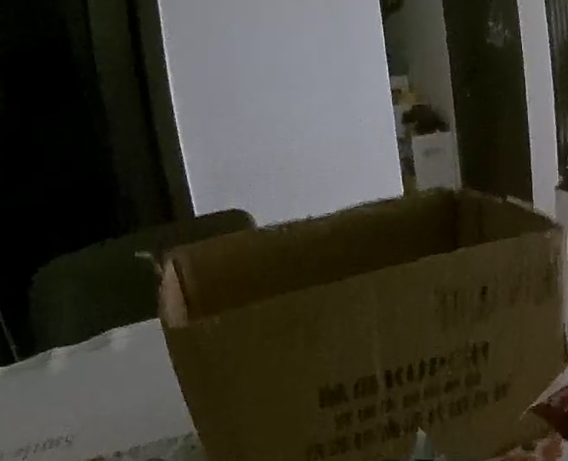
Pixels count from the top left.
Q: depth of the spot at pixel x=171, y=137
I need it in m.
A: Estimated at 1.372 metres.
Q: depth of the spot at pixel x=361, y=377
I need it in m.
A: Estimated at 0.261 metres.
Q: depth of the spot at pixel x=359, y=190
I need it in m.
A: Estimated at 1.494 metres.
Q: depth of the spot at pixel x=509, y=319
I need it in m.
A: Estimated at 0.270 metres.
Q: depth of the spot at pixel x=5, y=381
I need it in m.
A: Estimated at 0.621 metres.
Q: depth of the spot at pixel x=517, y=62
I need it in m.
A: Estimated at 2.586 metres.
